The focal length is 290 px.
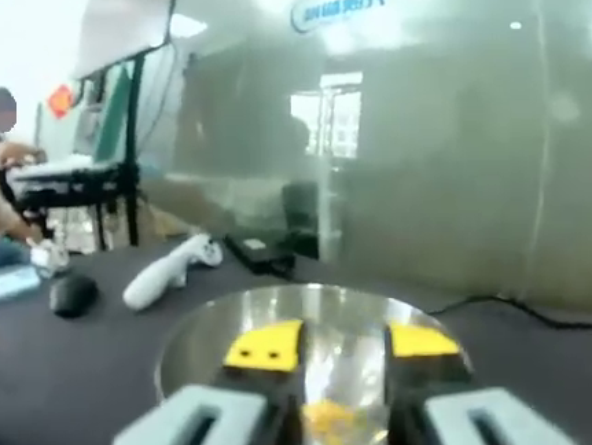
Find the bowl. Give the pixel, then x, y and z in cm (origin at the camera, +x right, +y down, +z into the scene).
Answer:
(191, 353), at (-8.1, 9.8, 19.1)

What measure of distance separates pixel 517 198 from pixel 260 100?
1.955 feet

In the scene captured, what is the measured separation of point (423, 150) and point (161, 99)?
102.3 cm

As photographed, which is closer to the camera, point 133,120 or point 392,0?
point 392,0

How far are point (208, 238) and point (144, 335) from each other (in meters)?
0.265

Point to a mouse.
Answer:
[73, 294]

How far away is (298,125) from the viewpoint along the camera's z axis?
0.601 m

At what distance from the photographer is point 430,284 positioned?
475mm

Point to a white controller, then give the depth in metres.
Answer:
[171, 269], 0.405 metres

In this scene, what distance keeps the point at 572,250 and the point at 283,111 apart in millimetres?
634

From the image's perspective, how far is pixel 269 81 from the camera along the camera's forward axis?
2.065ft

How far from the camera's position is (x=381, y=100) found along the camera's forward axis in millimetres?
469

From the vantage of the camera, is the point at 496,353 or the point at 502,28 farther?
the point at 502,28

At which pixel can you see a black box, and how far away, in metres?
(257, 256), 0.527 metres

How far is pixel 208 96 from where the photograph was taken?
0.804m

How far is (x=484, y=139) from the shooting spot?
363 mm

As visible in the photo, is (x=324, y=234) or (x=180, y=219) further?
(x=180, y=219)

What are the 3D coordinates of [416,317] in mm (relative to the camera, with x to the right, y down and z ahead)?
(96, 81, 214)

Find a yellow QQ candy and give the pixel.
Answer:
[334, 422]

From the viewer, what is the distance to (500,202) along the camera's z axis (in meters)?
0.364

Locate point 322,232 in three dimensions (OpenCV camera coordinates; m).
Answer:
(0.057, 0.023, 0.631)

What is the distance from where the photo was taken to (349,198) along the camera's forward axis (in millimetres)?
563
